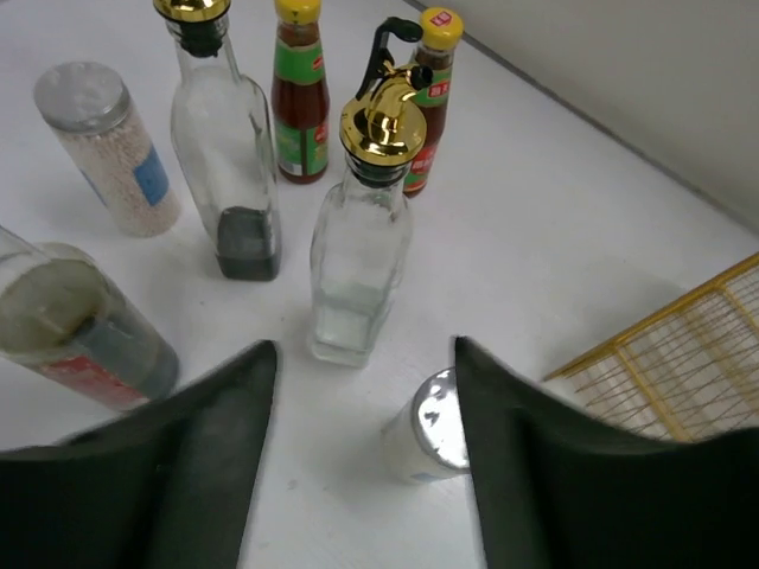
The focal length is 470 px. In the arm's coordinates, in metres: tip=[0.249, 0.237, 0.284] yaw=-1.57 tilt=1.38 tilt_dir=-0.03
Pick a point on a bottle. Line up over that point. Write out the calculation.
Bottle: at (219, 109)
Spot straight below the gripper: (332, 466)
Gap right in the image ≈ -0.077 m
Gap up in the image ≈ 0.160 m
Image right, in the arm's axes = (cos(yaw), sin(yaw)) = (cos(-1.57), sin(-1.57)) = (0.001, -1.000)
Image up, in the arm's axes = (-sin(yaw), cos(yaw)) = (1.000, 0.001)
Move = gap right · image right + gap up · image up = -0.077 · (0.001, -1.000) + 0.160 · (1.000, 0.001) = (0.160, 0.077) m
Target = tip + move = (0.249, 0.237) + (0.160, 0.077) = (0.409, 0.314) m
Length of the move = √(0.160² + 0.077²) = 0.178 m
Lined up before moving (within 0.02 m)? 0.178 ≥ 0.02, so no
